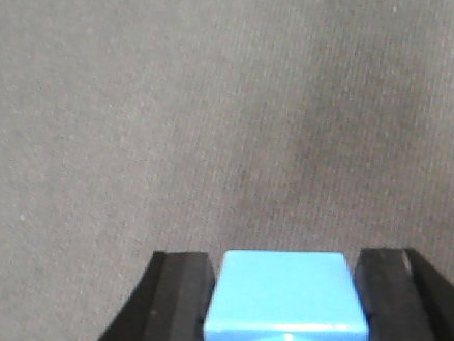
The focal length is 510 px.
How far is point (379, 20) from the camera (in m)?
0.247
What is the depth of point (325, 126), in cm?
24.1
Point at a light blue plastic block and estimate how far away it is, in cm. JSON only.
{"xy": [285, 324], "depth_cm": 8.8}
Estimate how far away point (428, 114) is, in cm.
23.9
